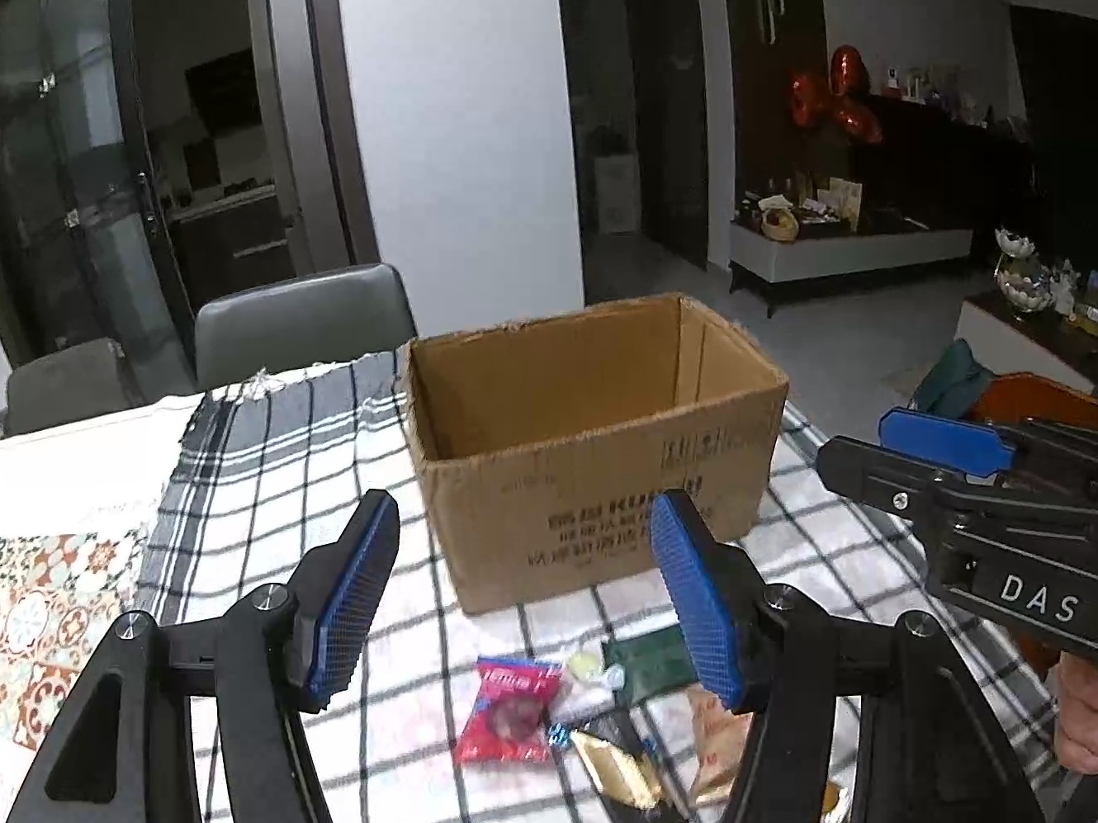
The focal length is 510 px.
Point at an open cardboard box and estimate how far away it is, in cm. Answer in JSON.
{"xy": [589, 434], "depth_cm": 26.5}
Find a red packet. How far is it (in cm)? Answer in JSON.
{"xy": [510, 711], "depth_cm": 24.6}
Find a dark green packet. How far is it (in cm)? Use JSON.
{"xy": [646, 658], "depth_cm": 27.9}
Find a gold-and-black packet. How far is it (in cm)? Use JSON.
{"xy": [617, 765], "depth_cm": 20.9}
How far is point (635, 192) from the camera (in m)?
3.41
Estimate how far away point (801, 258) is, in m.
2.11
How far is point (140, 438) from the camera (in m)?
0.57
